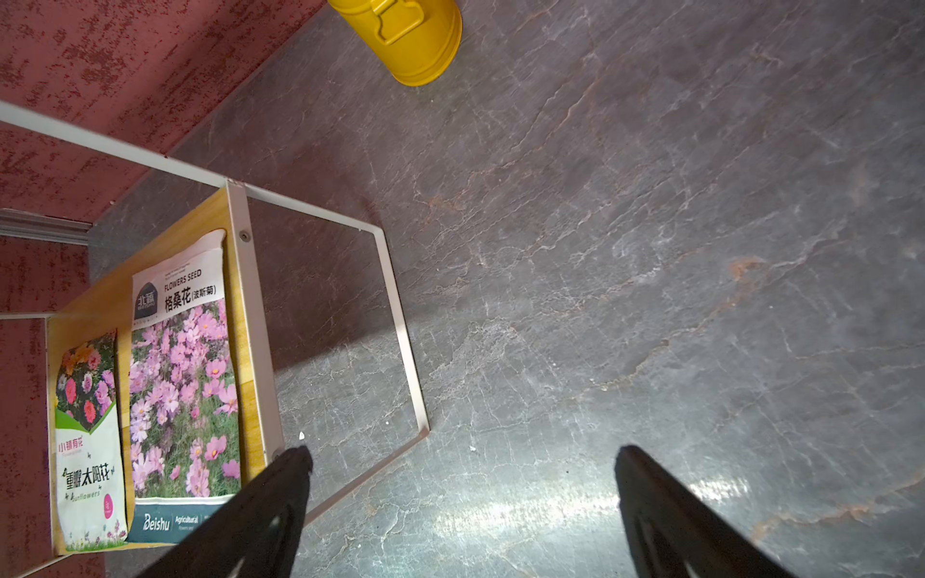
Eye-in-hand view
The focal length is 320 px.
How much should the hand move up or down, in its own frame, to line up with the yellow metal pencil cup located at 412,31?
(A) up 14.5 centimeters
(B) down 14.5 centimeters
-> A
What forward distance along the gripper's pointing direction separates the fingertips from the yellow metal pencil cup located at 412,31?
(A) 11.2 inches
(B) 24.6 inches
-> A
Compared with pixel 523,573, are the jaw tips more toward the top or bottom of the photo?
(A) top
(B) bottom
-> A
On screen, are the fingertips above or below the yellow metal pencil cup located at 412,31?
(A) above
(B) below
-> B
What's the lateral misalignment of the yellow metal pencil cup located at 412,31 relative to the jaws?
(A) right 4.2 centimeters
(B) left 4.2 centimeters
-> B
